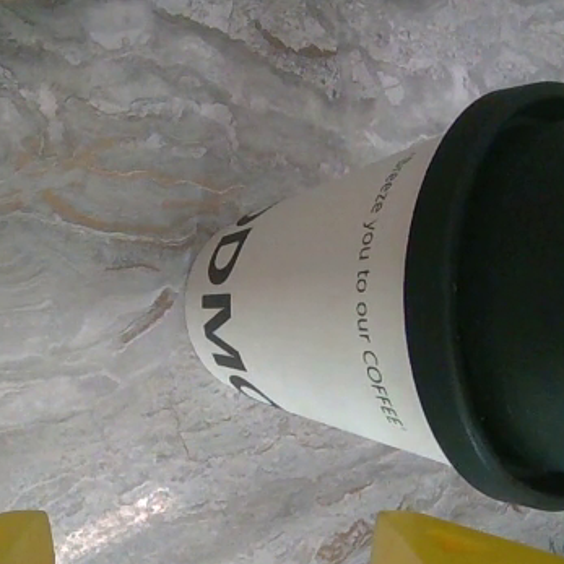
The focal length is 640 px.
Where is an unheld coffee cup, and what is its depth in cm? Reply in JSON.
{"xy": [428, 304], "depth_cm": 11.2}
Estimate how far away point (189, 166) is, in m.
0.213
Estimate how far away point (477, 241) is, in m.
0.113
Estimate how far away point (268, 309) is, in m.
0.165
